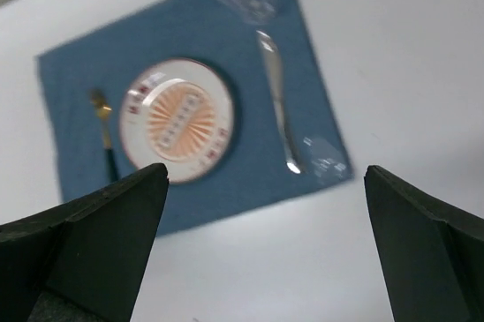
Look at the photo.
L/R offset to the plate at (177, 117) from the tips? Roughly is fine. 15 centimeters to the left
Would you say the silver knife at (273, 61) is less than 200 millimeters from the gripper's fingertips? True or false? False
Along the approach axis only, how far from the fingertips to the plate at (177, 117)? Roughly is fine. Approximately 28 centimeters
